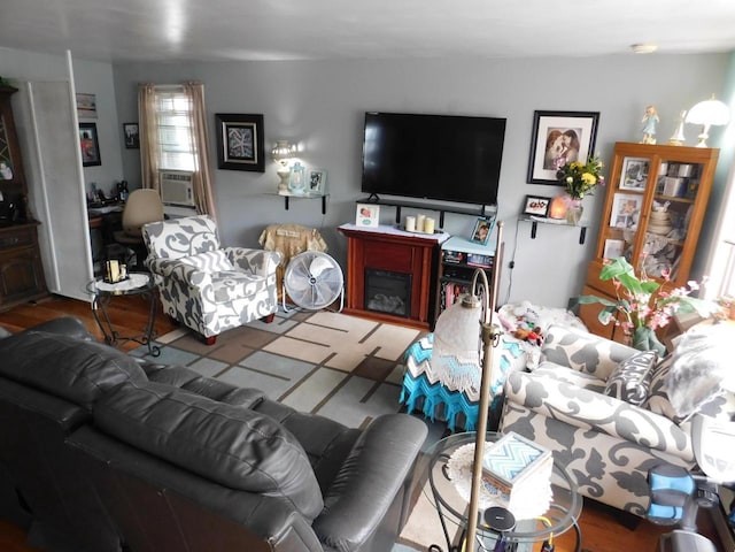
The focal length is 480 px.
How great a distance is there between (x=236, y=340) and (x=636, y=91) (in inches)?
143

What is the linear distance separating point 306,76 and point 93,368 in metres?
3.77

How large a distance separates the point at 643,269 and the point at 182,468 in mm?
3189

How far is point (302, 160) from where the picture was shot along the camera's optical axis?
15.9ft

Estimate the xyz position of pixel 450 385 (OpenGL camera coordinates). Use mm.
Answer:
(462, -608, -2686)

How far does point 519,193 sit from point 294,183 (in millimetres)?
2133

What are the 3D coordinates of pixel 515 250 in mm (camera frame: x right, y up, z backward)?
(1290, 226, -4230)

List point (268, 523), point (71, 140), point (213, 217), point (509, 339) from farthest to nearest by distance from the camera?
1. point (213, 217)
2. point (71, 140)
3. point (509, 339)
4. point (268, 523)

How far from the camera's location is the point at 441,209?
4.24 meters

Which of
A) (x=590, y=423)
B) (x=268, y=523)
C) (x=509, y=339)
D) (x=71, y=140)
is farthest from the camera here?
(x=71, y=140)

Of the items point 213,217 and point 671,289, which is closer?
point 671,289

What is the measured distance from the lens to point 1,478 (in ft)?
6.28

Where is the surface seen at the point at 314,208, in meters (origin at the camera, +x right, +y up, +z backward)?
(-0.54, 0.68, -4.92)

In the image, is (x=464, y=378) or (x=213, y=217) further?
(x=213, y=217)

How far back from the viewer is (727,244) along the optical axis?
125 inches

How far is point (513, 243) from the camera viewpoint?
4230mm

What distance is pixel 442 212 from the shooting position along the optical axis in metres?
4.36

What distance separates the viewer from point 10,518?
2.03 metres

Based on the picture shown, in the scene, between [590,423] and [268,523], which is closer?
[268,523]

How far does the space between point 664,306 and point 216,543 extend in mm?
2632

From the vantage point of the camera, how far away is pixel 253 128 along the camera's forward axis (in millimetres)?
4934

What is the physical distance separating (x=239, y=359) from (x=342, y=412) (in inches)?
41.5

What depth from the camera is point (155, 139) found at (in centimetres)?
540
